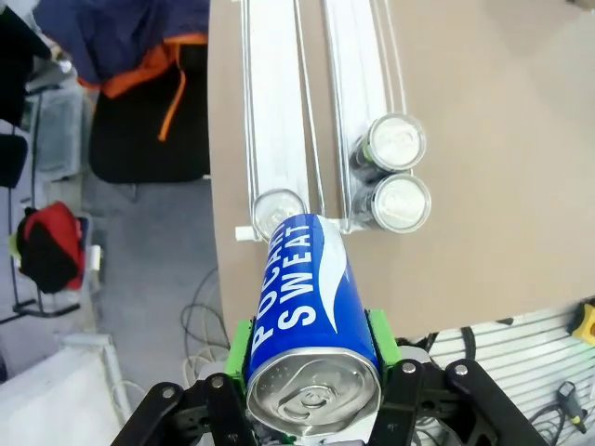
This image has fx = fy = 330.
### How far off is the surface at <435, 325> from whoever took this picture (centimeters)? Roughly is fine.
roughly 46 centimeters

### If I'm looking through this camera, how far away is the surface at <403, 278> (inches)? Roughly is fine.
roughly 18 inches

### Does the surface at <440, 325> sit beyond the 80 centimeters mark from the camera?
nope

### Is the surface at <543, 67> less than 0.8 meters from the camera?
yep

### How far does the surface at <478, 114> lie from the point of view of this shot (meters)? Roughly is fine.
roughly 0.44 meters

